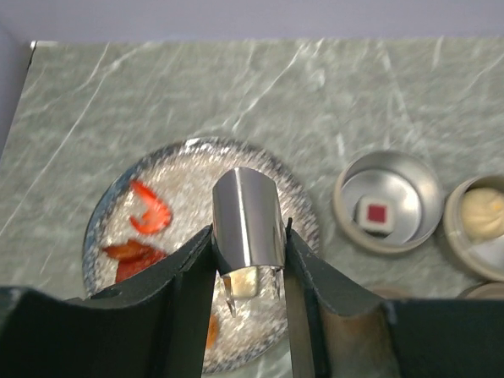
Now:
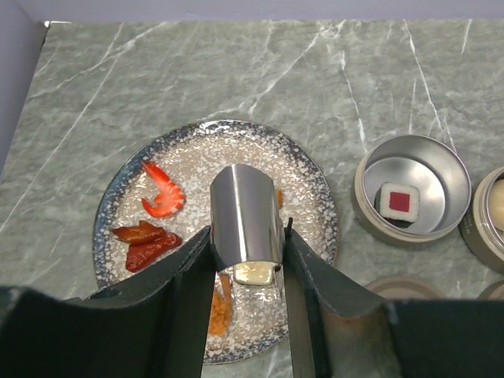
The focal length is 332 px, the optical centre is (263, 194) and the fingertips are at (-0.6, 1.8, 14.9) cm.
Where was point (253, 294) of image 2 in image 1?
[239, 306]
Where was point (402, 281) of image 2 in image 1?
[382, 289]
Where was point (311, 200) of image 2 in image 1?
[294, 213]
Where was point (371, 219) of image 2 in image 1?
[351, 230]
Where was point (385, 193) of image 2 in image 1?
[363, 205]
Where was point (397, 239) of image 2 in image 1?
[375, 250]
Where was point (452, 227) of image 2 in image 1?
[427, 236]
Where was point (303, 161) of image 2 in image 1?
[285, 175]
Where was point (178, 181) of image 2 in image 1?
[165, 198]
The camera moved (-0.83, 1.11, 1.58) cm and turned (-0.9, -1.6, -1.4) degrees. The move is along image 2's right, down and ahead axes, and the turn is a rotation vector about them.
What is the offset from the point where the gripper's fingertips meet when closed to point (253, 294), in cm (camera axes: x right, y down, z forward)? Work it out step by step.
In image 1: (239, 306)
Lens distortion: small
With the camera's turn undone = (239, 306) rotated by (0.9, 1.6, 1.4) degrees = (246, 300)
Disparity in x = 246 - 253 = -7 px, too small to triangulate
Estimated depth ≈ 35.2 cm
Right of the camera = (x - centre x) × depth / focal length = (253 - 263) × 35.2 / 332 = -1.1 cm
Down from the camera = (y - centre y) × depth / focal length = (294 - 194) × 35.2 / 332 = 10.6 cm
From the fingertips = (right, down, depth) - fingertips = (-1.1, 10.6, 35.2) - (-0.6, 1.8, 14.9) = (-0.5, 8.8, 20.3) cm
Would closing now pinch that exact spot? no
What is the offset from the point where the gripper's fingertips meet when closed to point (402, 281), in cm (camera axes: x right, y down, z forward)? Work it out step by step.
In image 1: (382, 289)
Lens distortion: small, but the parallax is too slight for a reliable depth
Estimated depth ≈ 34.4 cm
Right of the camera ≈ 14.6 cm
Down from the camera ≈ 9.0 cm
From the fingertips = (right, down, depth) - fingertips = (14.6, 9.0, 34.4) - (-0.6, 1.8, 14.9) = (15.2, 7.2, 19.5) cm
Would closing now pinch that exact spot? no
